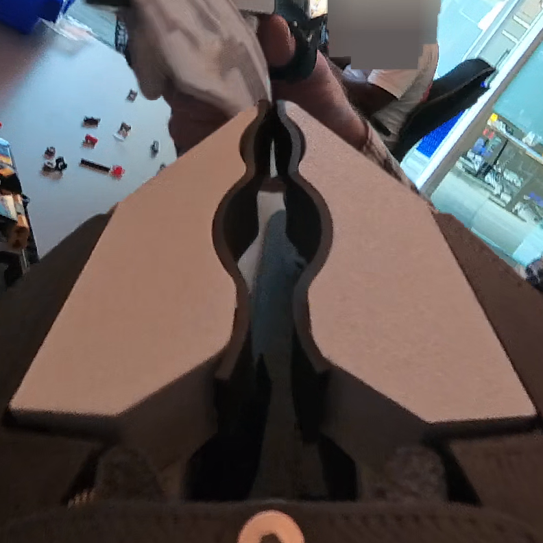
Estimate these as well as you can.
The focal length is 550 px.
**Question:** Is the surface at 261,31 more in the foreground than the surface at 296,300? Reply YES or NO.
**Answer:** NO

**Question:** Estimate the camera's range to the surface at 264,284.
**Answer:** ~41.9 cm

**Question:** What's the camera depth reading for the surface at 115,426?
**Answer:** ~6.8 cm

